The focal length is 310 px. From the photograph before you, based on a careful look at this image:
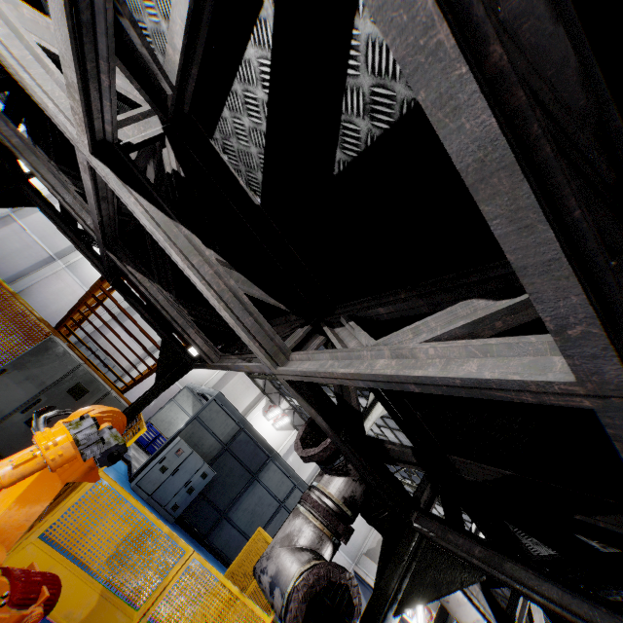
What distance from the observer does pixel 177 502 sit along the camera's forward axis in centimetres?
1189

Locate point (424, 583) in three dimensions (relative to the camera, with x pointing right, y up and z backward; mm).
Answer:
(929, -2228, -2551)

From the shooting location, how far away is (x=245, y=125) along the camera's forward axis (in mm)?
2090

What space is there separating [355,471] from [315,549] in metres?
0.68

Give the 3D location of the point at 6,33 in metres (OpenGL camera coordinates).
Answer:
(-1.85, 1.69, -1.89)

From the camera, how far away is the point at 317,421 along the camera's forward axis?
260 cm

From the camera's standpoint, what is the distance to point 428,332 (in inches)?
60.2

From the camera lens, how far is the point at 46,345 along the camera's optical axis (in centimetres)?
543

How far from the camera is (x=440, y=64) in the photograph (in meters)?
0.56

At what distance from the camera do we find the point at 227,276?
233 centimetres

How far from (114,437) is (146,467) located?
12100 millimetres

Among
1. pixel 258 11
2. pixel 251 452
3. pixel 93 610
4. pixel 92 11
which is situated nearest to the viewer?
pixel 92 11

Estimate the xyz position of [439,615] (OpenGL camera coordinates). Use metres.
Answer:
(4.68, -11.13, -11.40)

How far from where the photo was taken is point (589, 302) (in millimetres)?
662

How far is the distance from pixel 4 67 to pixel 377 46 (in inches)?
173

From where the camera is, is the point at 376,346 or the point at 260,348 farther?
the point at 260,348

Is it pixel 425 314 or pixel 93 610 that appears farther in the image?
pixel 93 610

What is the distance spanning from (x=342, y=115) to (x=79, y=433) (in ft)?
8.01

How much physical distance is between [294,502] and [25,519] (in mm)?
14952

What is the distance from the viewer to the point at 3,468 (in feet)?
5.83

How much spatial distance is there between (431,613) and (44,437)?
2855 centimetres

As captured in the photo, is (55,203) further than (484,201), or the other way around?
(55,203)

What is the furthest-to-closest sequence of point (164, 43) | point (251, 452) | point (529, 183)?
point (251, 452)
point (164, 43)
point (529, 183)
